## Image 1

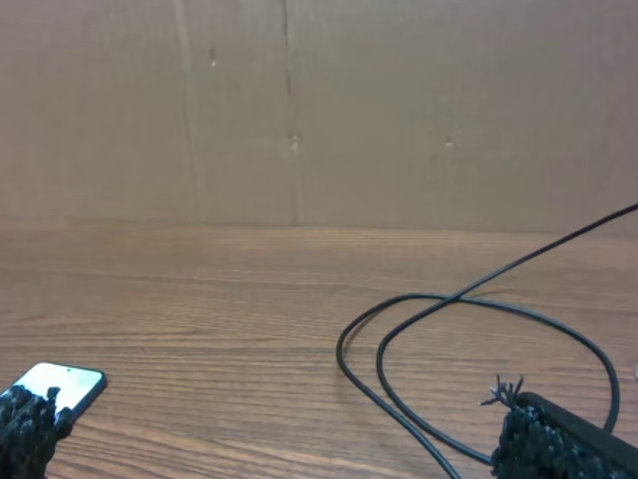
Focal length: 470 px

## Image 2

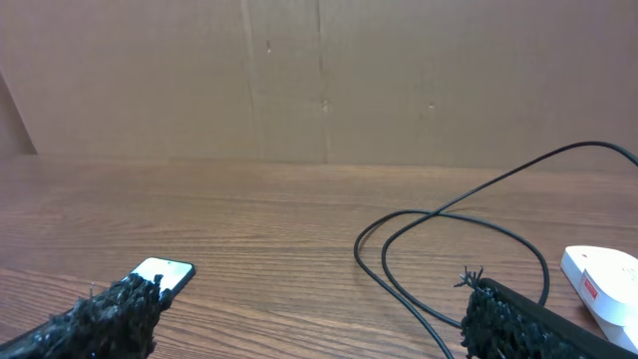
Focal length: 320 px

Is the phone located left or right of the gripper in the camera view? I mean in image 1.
left
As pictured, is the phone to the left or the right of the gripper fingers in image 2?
left
